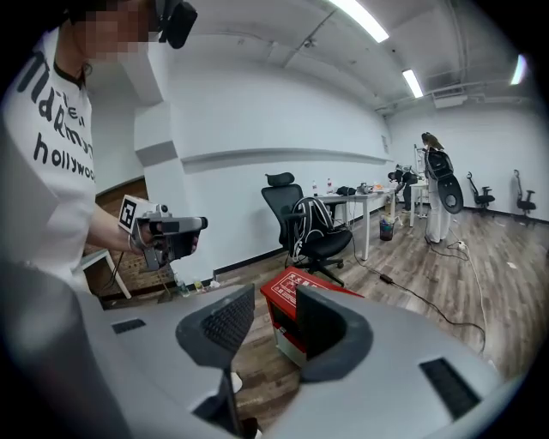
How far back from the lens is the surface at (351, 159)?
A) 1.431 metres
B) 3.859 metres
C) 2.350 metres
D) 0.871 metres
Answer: C
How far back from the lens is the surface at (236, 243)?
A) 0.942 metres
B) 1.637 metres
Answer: B
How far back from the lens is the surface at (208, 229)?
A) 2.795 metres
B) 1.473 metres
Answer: B
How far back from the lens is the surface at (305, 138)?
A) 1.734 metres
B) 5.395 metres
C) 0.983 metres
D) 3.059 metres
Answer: A
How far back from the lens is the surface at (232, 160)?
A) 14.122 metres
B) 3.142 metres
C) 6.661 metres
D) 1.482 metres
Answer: D
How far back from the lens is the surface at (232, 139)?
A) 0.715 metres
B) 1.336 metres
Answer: B
